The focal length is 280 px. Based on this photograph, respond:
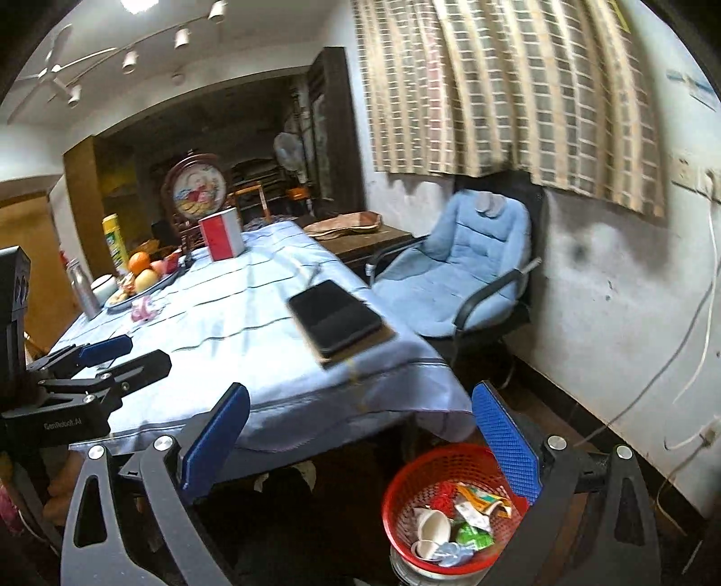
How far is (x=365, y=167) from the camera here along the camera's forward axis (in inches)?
72.63

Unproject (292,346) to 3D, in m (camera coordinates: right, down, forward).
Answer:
(-0.082, 0.046, 0.312)

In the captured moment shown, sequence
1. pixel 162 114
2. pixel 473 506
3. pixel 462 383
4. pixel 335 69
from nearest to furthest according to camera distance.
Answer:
pixel 473 506 < pixel 462 383 < pixel 335 69 < pixel 162 114

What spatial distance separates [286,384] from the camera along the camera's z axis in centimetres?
26.2

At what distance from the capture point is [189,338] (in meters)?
0.38

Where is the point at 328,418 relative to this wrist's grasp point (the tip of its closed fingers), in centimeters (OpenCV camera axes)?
(-3.8, 8.3, 14.8)

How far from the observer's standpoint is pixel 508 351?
107.6 cm

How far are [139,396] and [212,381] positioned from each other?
0.12 meters

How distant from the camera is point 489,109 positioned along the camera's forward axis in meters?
0.68

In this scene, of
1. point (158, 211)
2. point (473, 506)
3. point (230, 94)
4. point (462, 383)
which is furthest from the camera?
point (158, 211)

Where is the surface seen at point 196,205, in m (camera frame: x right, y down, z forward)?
(-0.555, -0.339, 0.761)

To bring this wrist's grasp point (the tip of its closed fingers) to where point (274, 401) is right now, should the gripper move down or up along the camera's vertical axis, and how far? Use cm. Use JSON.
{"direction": "down", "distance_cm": 5.7}

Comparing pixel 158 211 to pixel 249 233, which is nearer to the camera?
pixel 249 233

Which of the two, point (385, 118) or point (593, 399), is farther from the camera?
point (385, 118)

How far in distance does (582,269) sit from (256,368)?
916 mm

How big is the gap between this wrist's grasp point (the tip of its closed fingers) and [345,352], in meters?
0.15

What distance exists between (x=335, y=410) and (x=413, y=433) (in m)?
0.19

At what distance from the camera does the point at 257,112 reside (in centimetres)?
363.7

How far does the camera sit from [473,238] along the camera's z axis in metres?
0.96

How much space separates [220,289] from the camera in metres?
0.54

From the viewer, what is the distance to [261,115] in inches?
150.76

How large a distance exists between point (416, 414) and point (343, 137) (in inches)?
75.50

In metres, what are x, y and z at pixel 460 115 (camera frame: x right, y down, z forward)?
(0.351, -0.688, 0.779)

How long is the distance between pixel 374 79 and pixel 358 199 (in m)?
0.94

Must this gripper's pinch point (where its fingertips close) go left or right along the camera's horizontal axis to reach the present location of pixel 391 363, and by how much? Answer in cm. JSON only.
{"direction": "right", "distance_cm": 2.9}

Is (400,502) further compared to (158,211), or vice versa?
(158,211)

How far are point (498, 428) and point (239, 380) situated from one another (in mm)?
261
